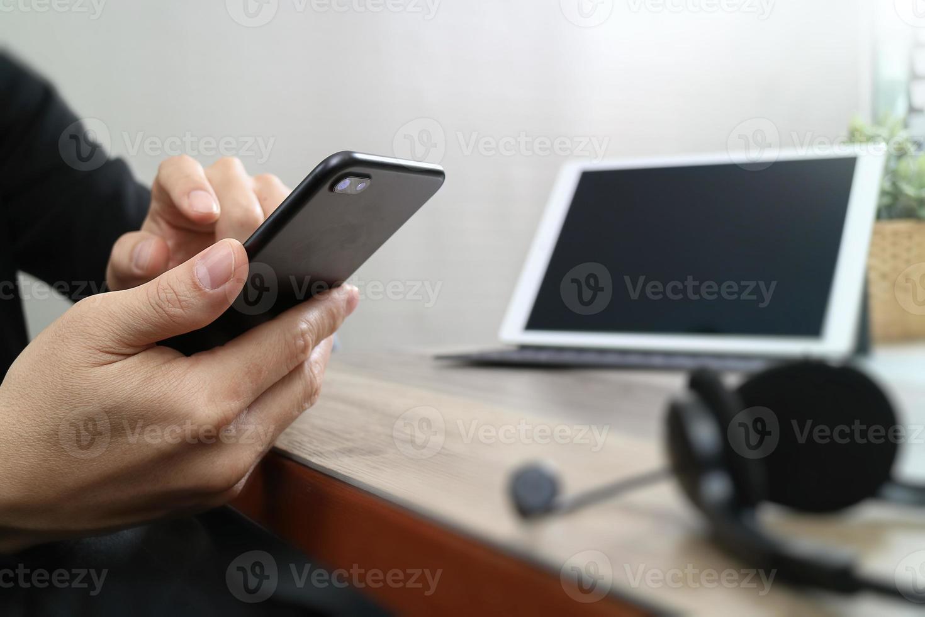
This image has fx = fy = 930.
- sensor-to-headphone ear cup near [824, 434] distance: 0.36 meters
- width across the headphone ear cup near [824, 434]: 0.06 meters
